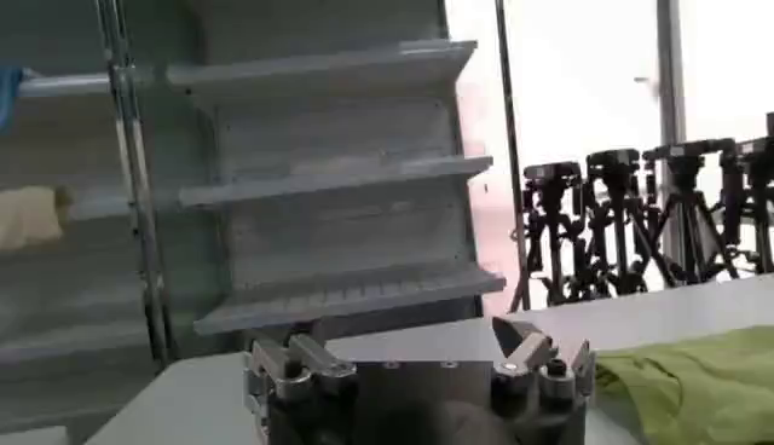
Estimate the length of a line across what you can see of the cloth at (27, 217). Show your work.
True size: about 15.1 cm
Opposite edges: (23, 189), (31, 245)
Size in pixels = sqrt((31 - 23)^2 + (245 - 189)^2) = 57 px
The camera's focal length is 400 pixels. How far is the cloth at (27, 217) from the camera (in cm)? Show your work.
Depth = focal length * true size / size in pixels = 400 * 15.1 / 57 = 106.0 cm
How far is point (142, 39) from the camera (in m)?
1.030
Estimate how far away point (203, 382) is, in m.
0.562
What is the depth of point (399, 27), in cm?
150.7
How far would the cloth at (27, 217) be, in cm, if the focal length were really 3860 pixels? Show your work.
Depth = focal length * true size / size in pixels = 3860 * 15.1 / 57 = 1022.6 cm
